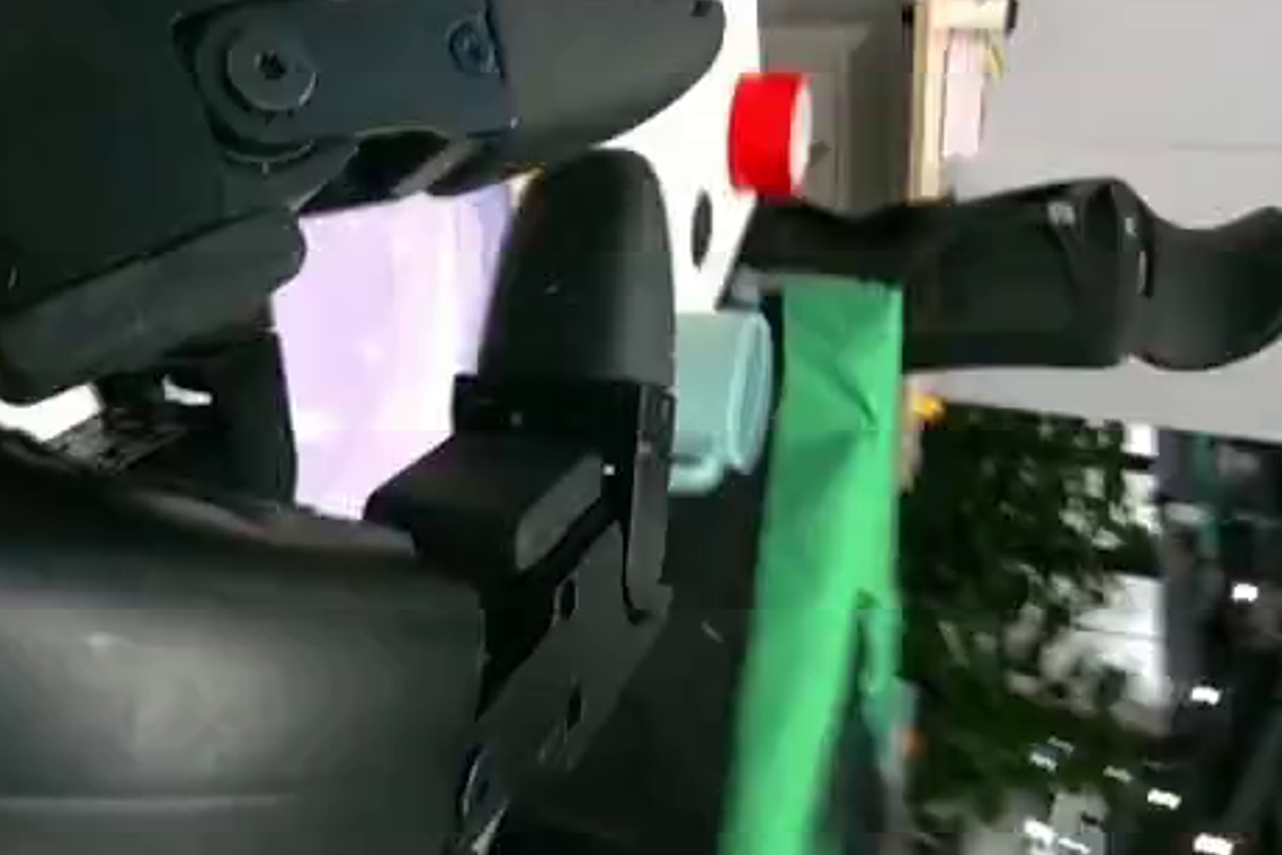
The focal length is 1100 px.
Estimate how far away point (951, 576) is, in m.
4.129
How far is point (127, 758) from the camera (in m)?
0.060
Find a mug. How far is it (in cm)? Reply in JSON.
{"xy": [719, 347], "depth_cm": 53.4}
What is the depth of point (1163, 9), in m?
1.797
